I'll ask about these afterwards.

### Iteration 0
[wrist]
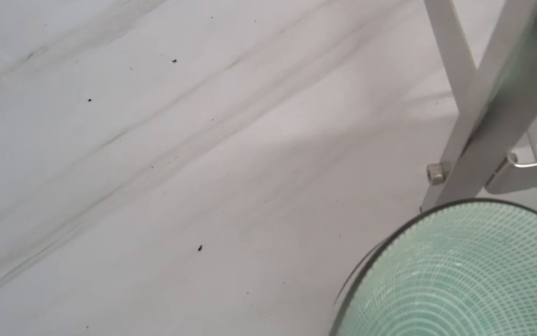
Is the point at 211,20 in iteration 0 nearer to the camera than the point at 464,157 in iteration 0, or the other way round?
The point at 464,157 in iteration 0.
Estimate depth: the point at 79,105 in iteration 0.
Around 0.278 m.

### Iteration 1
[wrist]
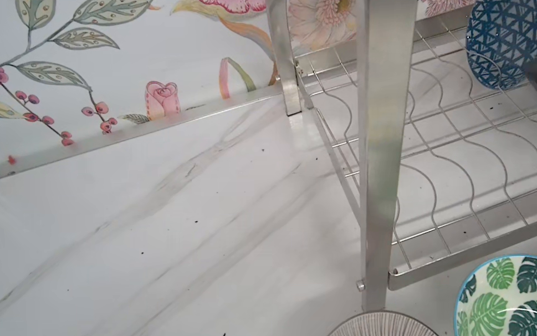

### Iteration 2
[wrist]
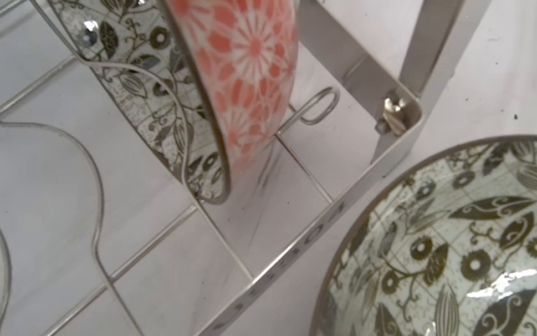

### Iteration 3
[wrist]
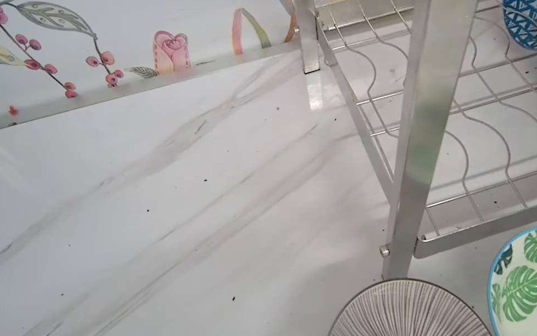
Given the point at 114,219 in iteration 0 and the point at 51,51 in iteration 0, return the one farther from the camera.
The point at 51,51 in iteration 0.

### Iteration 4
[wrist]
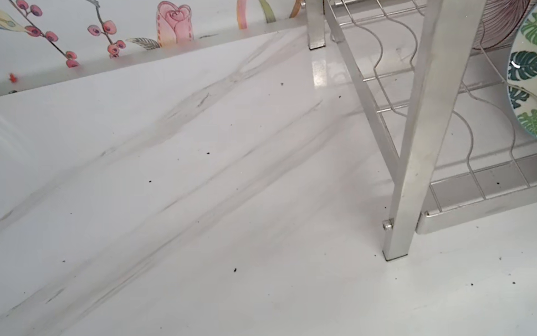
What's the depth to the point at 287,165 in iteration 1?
Around 0.454 m.

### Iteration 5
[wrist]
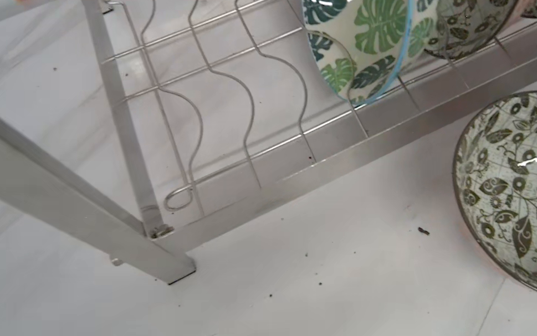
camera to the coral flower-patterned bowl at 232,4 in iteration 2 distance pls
Around 0.076 m.
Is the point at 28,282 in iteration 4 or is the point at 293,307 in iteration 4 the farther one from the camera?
The point at 28,282 in iteration 4.
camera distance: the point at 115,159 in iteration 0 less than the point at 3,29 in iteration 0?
Yes.
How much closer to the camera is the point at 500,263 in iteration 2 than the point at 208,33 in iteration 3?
0.397 m.
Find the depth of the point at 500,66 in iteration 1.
Around 0.415 m.
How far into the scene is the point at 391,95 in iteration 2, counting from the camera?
Around 0.120 m.
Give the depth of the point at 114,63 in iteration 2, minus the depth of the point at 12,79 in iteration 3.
-0.362 m.
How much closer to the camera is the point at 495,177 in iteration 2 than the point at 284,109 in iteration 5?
0.206 m.
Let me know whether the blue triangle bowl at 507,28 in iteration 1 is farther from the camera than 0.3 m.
Yes.
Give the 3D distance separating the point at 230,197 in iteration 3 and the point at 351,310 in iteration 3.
Around 0.178 m.
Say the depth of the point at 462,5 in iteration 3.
Around 0.121 m.
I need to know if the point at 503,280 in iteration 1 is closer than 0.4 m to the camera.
Yes.
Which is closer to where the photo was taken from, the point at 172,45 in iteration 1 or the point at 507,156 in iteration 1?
The point at 507,156 in iteration 1.
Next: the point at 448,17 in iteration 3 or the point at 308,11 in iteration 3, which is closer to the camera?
The point at 448,17 in iteration 3.
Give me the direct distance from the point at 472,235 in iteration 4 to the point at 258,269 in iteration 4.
Around 0.190 m.
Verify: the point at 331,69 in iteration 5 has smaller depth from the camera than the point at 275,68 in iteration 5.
Yes.
